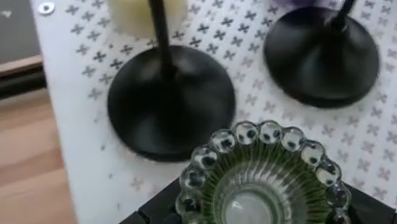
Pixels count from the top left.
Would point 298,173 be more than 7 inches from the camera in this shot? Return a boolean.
false
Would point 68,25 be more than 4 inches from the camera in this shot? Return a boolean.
true
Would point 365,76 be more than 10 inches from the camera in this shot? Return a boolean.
false
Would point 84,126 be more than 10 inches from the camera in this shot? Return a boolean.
false
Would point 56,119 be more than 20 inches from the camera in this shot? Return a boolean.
false
